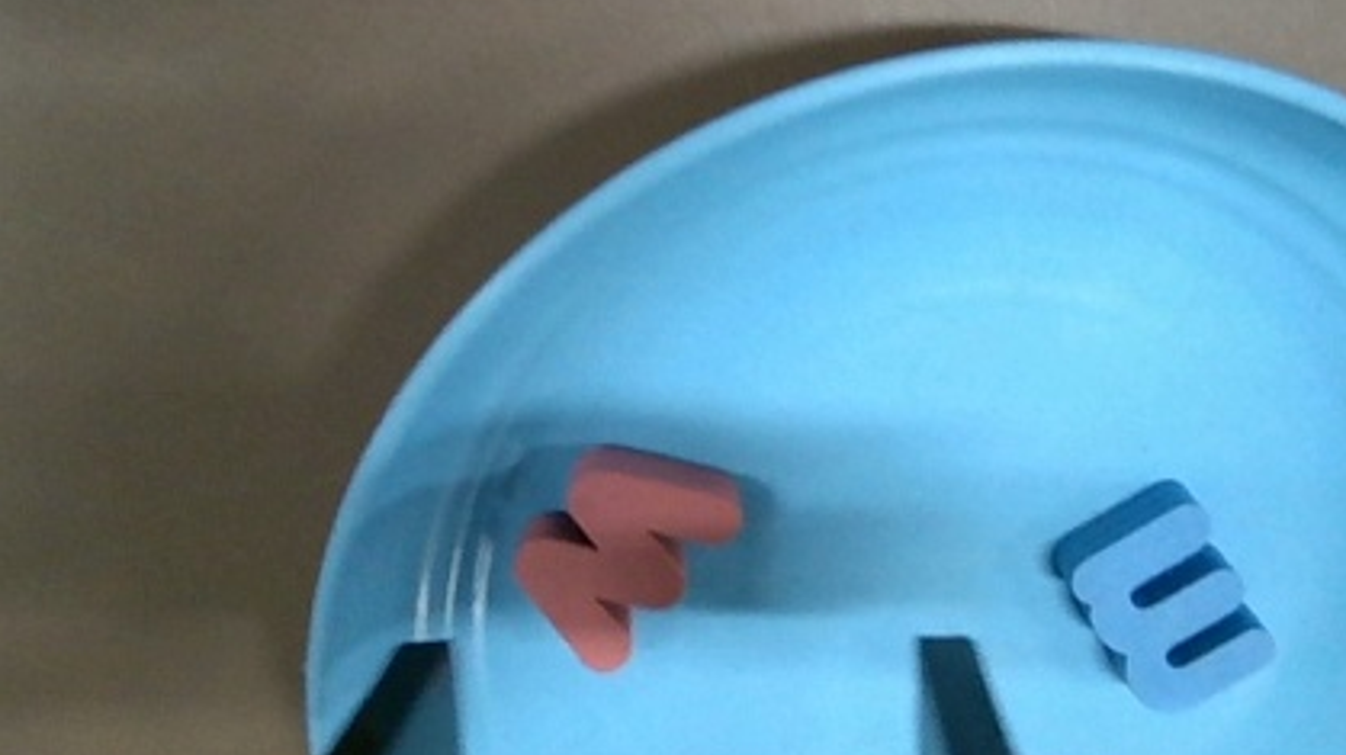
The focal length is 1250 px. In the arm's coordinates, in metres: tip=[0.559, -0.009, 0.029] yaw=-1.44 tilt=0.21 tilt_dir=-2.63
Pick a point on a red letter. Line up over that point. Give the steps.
Red letter: at (628, 557)
Going straight down, the gripper lands at: (683, 602)
Gap right in the image ≈ -0.007 m
Gap up in the image ≈ 0.008 m
Image right, in the arm's axes = (cos(yaw), sin(yaw)) = (cos(-1.44), sin(-1.44)) = (0.130, -0.991)
Image up, in the arm's axes = (-sin(yaw), cos(yaw)) = (0.991, 0.130)
Move = gap right × image right + gap up × image up = -0.007 × (0.130, -0.991) + 0.008 × (0.991, 0.130) = (0.007, 0.008) m
Target = tip + move = (0.559, -0.009) + (0.007, 0.008) = (0.566, -0.001) m
Distance to move = √(0.007² + 0.008²) = 0.011 m
Lined up already (within 0.02 m)? 0.011 < 0.02, so yes
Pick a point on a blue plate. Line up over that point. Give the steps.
Blue plate: at (1019, 297)
Going straight down, the gripper lands at: (683, 602)
Gap right in the image ≈ 0.051 m
Gap up in the image ≈ 0.043 m
Image right, in the arm's axes = (cos(yaw), sin(yaw)) = (cos(-1.44), sin(-1.44)) = (0.130, -0.991)
Image up, in the arm's axes = (-sin(yaw), cos(yaw)) = (0.991, 0.130)
Move = gap right × image right + gap up × image up = 0.051 × (0.130, -0.991) + 0.043 × (0.991, 0.130) = (0.049, -0.045) m
Target = tip + move = (0.559, -0.009) + (0.049, -0.045) = (0.608, -0.054) m
Distance to move = √(0.049² + (-0.045)²) = 0.067 m
Lined up already (within 0.02 m)? 0.067 ≥ 0.02, so no
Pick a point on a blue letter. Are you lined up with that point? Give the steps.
Blue letter: at (1164, 599)
Going straight down, the gripper lands at: (683, 602)
Gap right in the image ≈ 0.075 m
Gap up in the image ≈ -0.007 m
Image right, in the arm's axes = (cos(yaw), sin(yaw)) = (cos(-1.44), sin(-1.44)) = (0.130, -0.991)
Image up, in the arm's axes = (-sin(yaw), cos(yaw)) = (0.991, 0.130)
Move = gap right × image right + gap up × image up = 0.075 × (0.130, -0.991) + (-0.007) × (0.991, 0.130) = (0.003, -0.075) m
Target = tip + move = (0.559, -0.009) + (0.003, -0.075) = (0.562, -0.084) m
Distance to move = √(0.003² + (-0.075)²) = 0.075 m
Lined up (within 0.02 m)? 0.075 ≥ 0.02, so no
